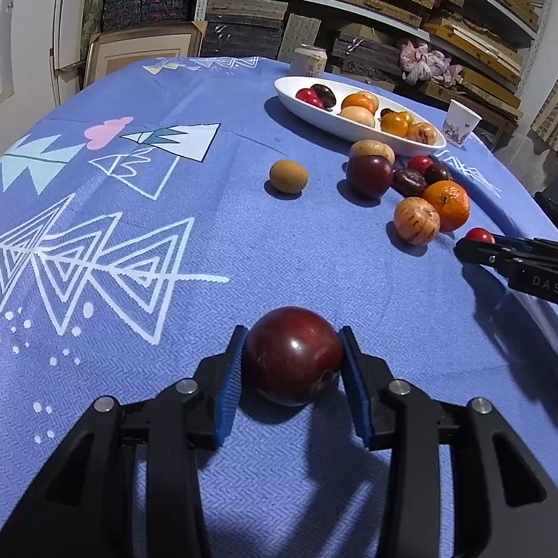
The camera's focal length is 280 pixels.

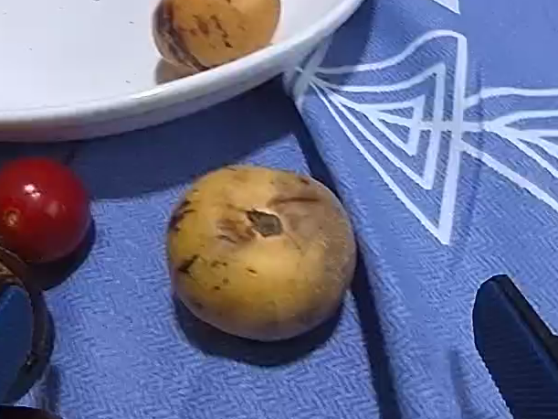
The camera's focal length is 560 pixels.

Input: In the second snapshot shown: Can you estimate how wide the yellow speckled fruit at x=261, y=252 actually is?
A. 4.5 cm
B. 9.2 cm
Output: A
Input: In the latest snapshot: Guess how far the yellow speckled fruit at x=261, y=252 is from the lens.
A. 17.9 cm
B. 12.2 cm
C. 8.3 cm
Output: B
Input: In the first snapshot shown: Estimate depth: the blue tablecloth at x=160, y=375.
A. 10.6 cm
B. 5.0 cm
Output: A
